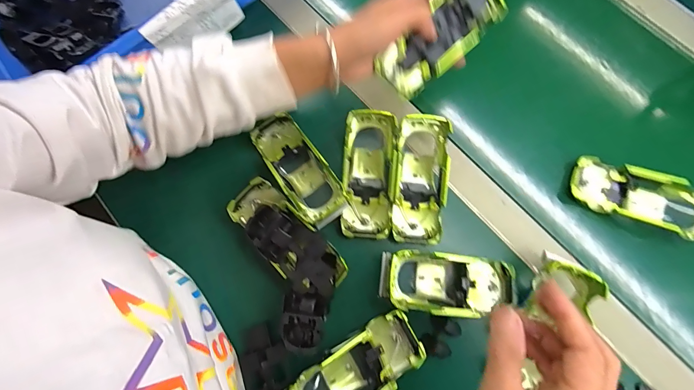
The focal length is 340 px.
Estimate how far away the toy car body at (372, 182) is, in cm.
36.9
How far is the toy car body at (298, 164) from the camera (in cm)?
37.3
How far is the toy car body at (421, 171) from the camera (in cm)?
36.6
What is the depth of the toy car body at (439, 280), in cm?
33.6
